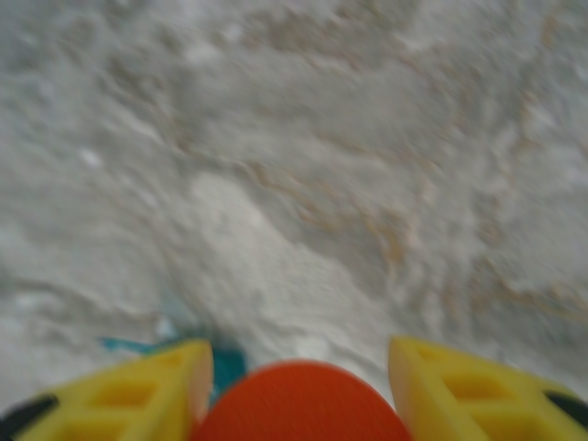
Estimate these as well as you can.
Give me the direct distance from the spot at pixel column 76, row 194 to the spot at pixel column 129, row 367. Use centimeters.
About 33.5 centimeters, straight-line.
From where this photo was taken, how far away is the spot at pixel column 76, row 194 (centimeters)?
I'd say 35.2 centimeters.
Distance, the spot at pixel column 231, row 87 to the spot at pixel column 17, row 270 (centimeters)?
34.7 centimeters
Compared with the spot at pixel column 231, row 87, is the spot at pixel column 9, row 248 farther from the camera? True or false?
True
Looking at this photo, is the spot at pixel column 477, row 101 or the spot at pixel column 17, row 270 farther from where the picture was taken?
It would be the spot at pixel column 17, row 270.
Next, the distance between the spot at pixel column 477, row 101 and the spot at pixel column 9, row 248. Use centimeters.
49.8 centimeters
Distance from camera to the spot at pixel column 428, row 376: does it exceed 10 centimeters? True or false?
False
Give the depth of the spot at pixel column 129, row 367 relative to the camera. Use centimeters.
7.6 centimeters, roughly.
